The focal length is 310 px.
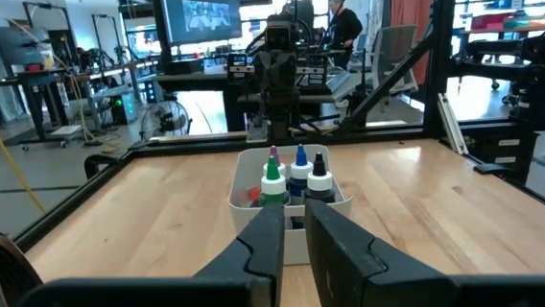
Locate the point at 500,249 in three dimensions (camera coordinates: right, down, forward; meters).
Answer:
(0.260, 0.110, 0.359)

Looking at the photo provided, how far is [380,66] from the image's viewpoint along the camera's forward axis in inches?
130.18

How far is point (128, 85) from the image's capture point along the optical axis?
4.34 m

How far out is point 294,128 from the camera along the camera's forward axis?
2.471 feet

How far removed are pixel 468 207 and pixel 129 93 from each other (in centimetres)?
458.4

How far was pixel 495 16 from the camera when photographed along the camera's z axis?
3.79m

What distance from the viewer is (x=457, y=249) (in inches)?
14.37

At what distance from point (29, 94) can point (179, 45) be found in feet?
11.18

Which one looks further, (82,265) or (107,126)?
(107,126)

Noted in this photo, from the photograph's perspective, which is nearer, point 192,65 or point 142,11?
point 192,65

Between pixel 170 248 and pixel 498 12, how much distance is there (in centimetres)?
479.6

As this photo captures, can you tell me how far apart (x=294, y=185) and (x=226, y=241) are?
0.393 ft

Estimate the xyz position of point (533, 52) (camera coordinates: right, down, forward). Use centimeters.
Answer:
(58.4, -22.6, 70.7)

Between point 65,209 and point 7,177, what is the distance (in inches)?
127.50

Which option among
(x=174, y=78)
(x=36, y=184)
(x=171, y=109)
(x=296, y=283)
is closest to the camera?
(x=296, y=283)

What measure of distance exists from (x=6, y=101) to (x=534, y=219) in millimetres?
5671

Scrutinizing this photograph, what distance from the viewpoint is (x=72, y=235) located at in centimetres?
44.4

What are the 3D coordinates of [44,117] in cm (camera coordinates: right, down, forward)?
(-301.8, -47.6, 398.4)

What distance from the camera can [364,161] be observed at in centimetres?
63.6

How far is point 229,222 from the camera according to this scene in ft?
1.49

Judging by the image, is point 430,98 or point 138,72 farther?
point 138,72

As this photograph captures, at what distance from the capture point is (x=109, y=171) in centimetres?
64.6

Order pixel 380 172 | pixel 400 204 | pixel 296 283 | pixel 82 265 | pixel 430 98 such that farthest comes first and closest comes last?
1. pixel 430 98
2. pixel 380 172
3. pixel 400 204
4. pixel 82 265
5. pixel 296 283
